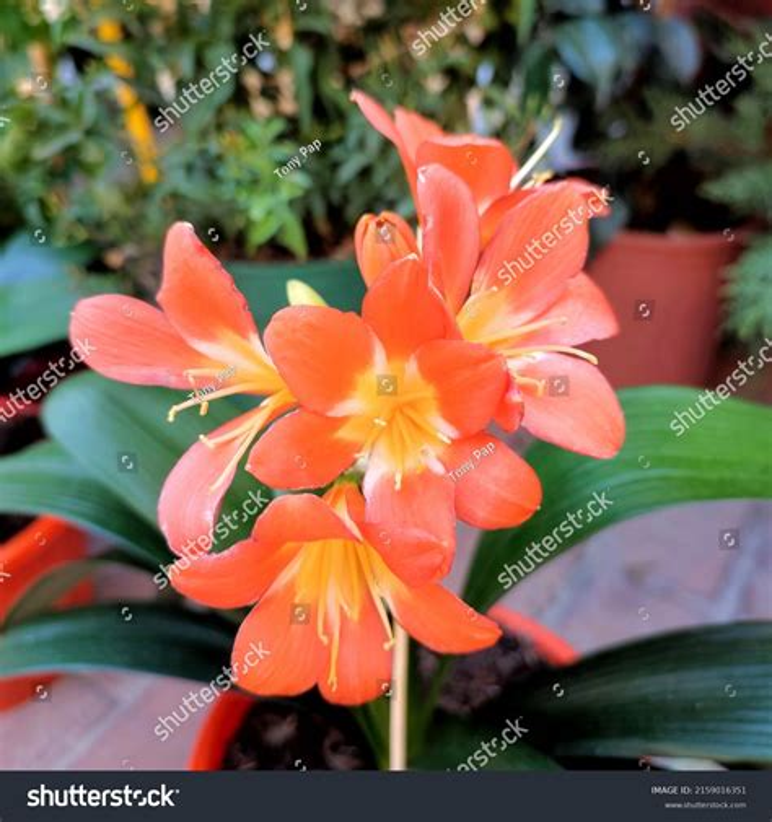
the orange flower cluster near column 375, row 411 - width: 0.167 m.
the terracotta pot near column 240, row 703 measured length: 0.156 m.
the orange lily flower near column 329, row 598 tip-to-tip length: 0.101 m.
